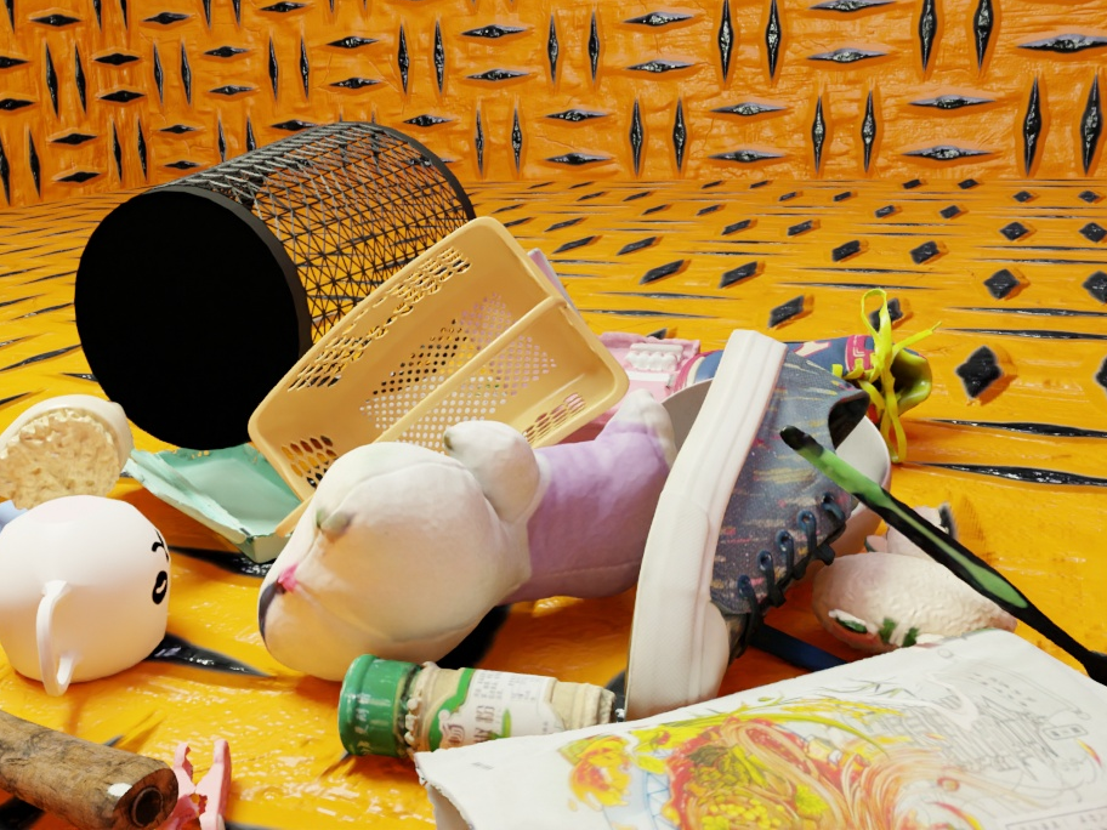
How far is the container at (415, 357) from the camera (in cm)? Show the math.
Opposite edges: (278, 527), (580, 313)
True span ≈ 20.2 cm
Span in the image = √((580 - 278)² + (527 - 313)²) = 370 px
Focal length ≈ 1110 px
Depth = focal length × true span / span in the image = 1110 × 20.2 / 370 = 60.6 cm
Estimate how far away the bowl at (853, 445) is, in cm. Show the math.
Opposite edges: (682, 389), (880, 527)
True span ≈ 13.3 cm
Span in the image = √((880 - 682)² + (527 - 389)²) = 241 px
Depth = focal length × true span / span in the image = 1110 × 13.3 / 241 = 61.3 cm
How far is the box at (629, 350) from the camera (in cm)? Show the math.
Opposite edges: (536, 247), (574, 443)
True span ≈ 14.2 cm
Span in the image = √((574 - 536)² + (443 - 247)²) = 200 px
Depth = focal length × true span / span in the image = 1110 × 14.2 / 200 = 78.8 cm
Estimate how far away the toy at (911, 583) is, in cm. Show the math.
Opposite edges: (813, 582), (1016, 625)
True span ≈ 9.6 cm
Span in the image = √((1016 - 813)² + (625 - 582)²) = 208 px
Depth = focal length × true span / span in the image = 1110 × 9.6 / 208 = 51.2 cm
